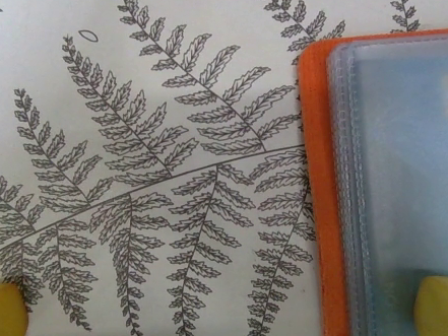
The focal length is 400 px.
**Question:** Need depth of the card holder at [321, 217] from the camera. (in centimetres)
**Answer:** 10.1 centimetres

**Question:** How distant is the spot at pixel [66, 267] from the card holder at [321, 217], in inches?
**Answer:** 2.5 inches

